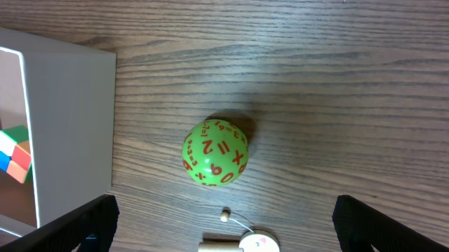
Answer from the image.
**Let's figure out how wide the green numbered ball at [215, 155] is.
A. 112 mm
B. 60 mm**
B. 60 mm

